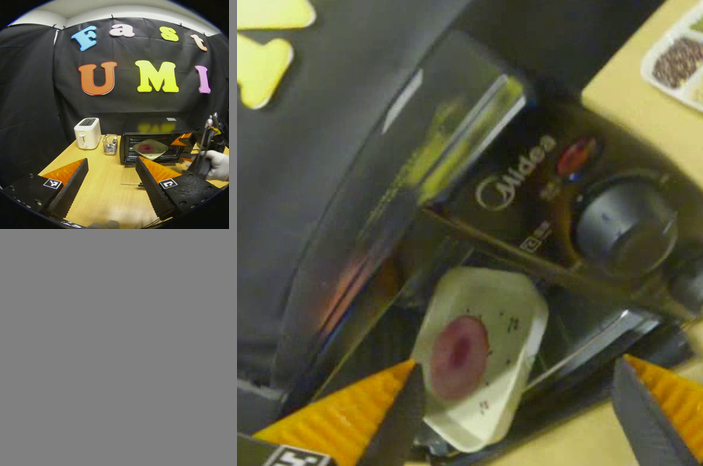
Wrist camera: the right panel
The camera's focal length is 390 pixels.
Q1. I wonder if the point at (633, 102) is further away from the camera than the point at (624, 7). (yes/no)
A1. No.

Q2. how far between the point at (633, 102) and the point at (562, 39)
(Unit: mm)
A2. 188 mm.

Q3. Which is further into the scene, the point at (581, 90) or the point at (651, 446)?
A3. The point at (581, 90).

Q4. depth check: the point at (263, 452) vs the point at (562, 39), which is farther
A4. The point at (562, 39).

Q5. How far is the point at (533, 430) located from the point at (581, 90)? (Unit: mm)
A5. 472 mm.

